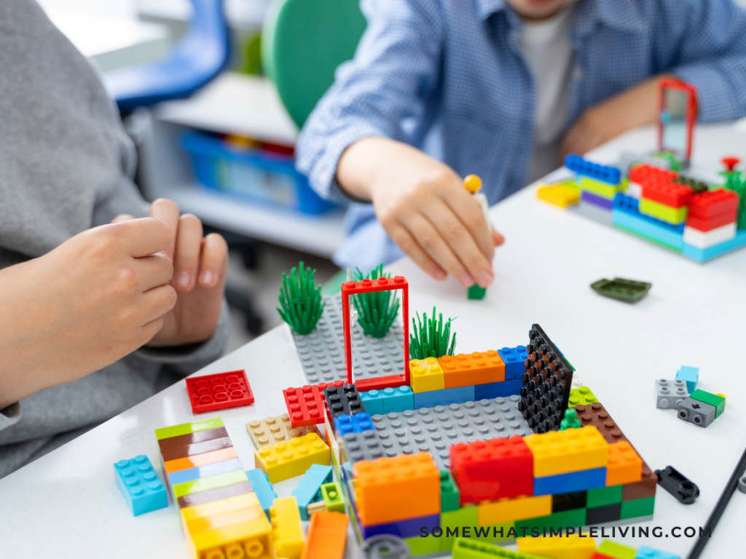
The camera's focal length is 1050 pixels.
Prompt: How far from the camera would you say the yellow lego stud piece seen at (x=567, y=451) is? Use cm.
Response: About 42.1 cm.

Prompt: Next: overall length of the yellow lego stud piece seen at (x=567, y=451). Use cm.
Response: I'd guess 3.1 cm.

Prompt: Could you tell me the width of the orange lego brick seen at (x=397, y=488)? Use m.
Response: About 0.033 m.

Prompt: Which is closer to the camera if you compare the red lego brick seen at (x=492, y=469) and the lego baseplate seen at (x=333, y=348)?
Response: The red lego brick is the nearer one.

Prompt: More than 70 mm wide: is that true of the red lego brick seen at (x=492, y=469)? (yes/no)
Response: No.

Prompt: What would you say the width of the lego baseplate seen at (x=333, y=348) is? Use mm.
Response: Something like 58 mm.

